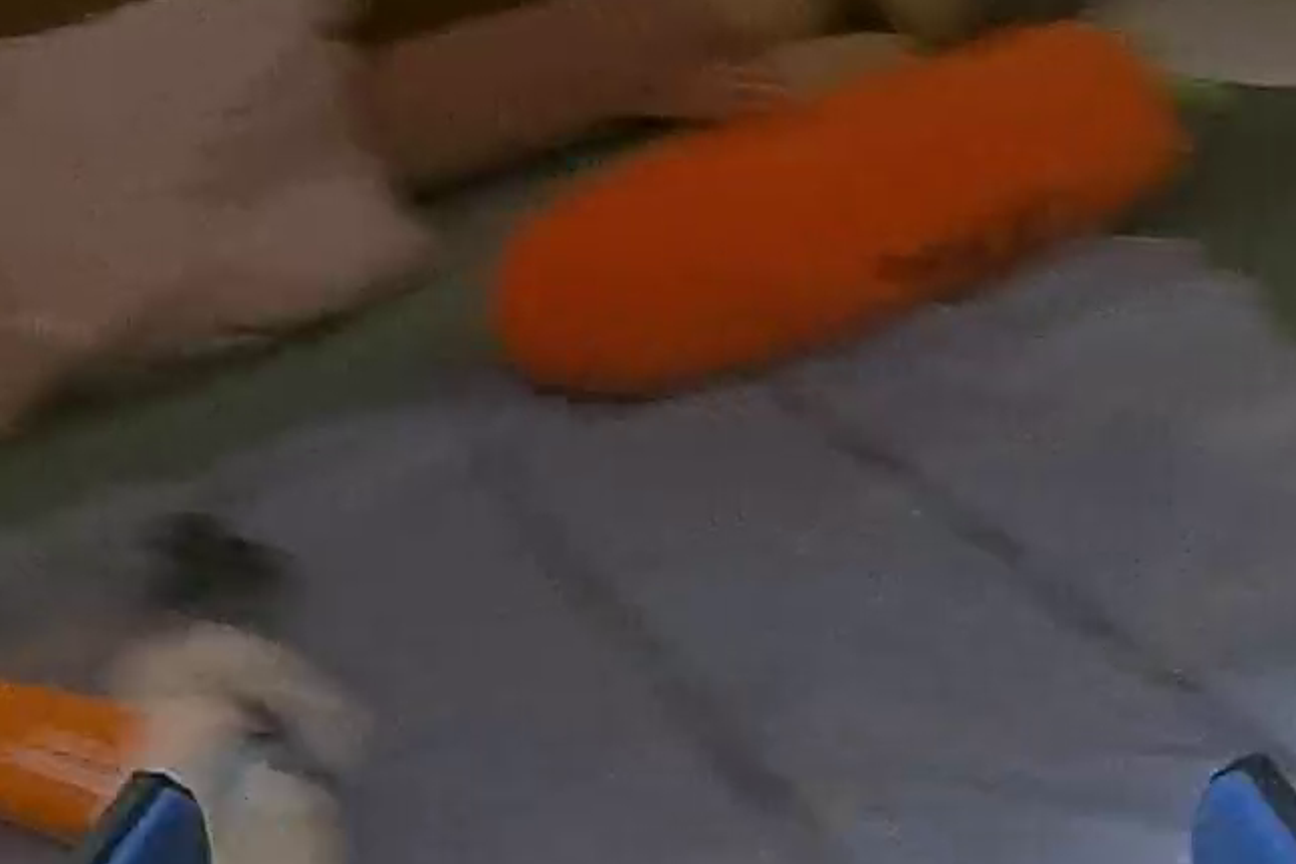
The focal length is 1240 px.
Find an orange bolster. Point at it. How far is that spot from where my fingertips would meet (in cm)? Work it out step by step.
Where the fingertips would meet: pixel (721, 771), depth ≈ 12.9 cm
Orange bolster: pixel (732, 248), depth ≈ 69.2 cm
Forward = object depth − fingertip depth = 69.2 − 12.9 = 56.3 cm
Right of the fingertips ≈ 1.1 cm
Down from the fingertips ≈ -13.9 cm
Straight-line distance = √(forward² + right² + down²) = √(56.3² + 1.1² + (-13.9)²) = 58.0 cm
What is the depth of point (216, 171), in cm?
95.8
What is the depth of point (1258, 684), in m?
0.435
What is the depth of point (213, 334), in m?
0.909
